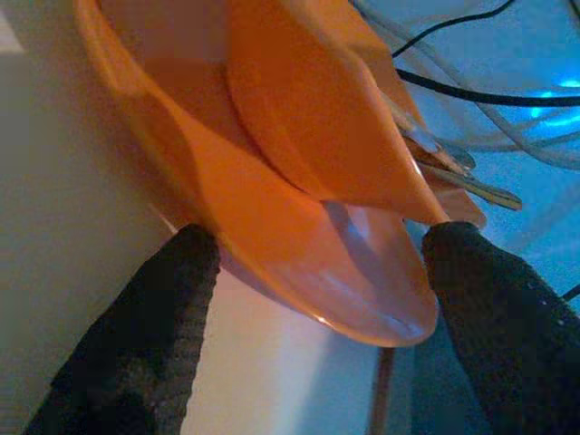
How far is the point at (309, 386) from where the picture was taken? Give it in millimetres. Somewhere near 120 millimetres.
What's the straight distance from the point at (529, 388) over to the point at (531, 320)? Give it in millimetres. It comes to 11 millimetres.
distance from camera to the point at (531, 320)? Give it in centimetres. 6.5 centimetres from the camera.
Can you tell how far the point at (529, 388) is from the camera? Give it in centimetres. The depth is 6.1 centimetres.
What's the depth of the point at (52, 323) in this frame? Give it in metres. Close to 0.075 metres.
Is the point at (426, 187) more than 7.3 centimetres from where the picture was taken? yes
